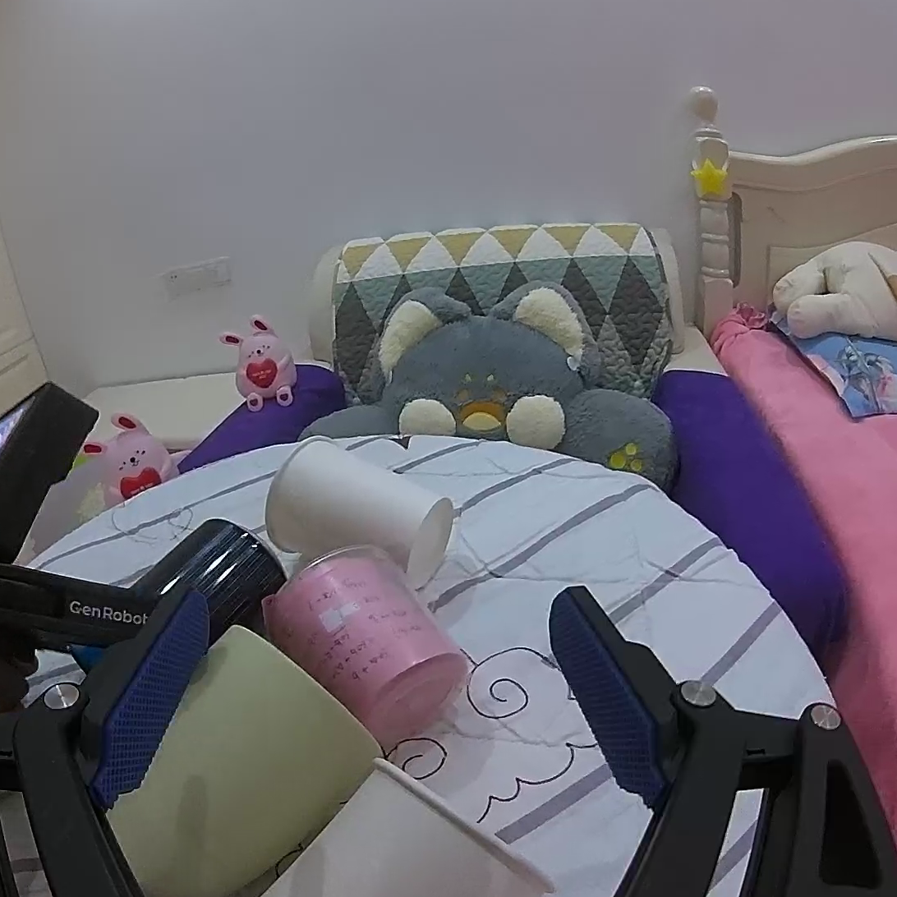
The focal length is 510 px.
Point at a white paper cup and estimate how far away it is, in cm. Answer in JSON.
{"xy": [329, 499], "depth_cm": 26.0}
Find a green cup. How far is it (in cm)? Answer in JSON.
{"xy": [261, 754], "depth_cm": 13.6}
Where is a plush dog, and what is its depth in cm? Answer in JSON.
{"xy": [512, 373], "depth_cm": 78.4}
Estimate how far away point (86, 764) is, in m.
0.06
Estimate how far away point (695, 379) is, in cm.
70.1
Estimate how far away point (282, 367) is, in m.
0.90
